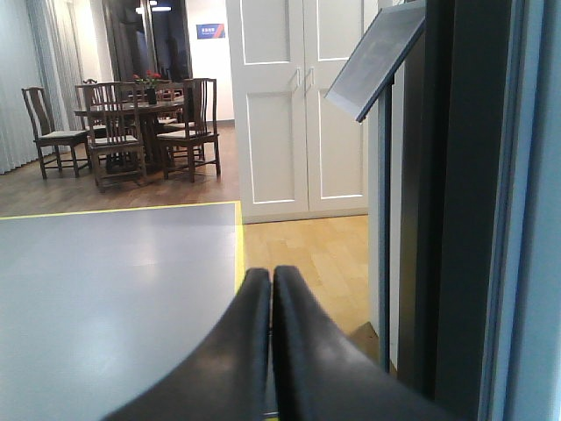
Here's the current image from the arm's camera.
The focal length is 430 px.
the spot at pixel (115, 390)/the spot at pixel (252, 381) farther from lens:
spot at pixel (115, 390)
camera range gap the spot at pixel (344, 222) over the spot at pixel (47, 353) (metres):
1.10
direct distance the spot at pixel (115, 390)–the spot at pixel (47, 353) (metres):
0.41
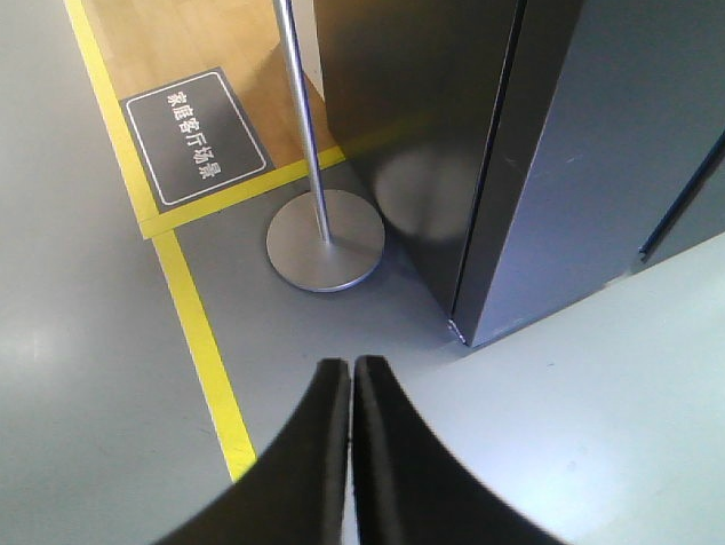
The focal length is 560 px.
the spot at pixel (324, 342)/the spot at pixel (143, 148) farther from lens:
spot at pixel (143, 148)
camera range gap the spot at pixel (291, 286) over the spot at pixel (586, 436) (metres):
0.18
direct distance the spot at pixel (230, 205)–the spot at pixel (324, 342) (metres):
0.43
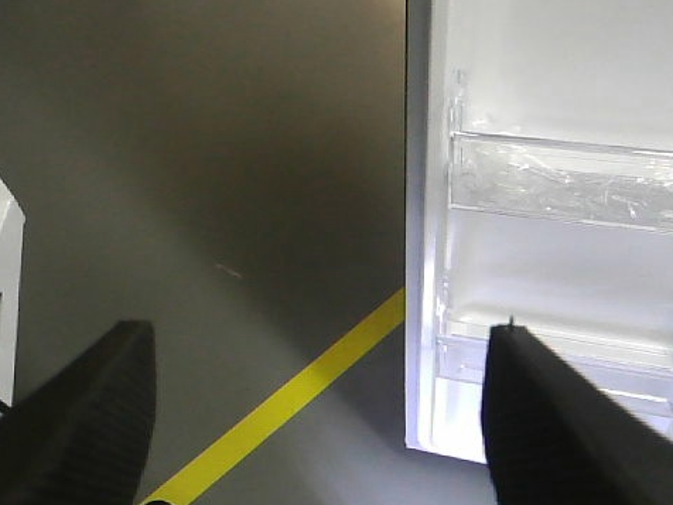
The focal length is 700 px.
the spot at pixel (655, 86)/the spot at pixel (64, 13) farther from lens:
spot at pixel (64, 13)
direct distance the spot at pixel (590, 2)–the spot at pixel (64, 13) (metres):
2.19
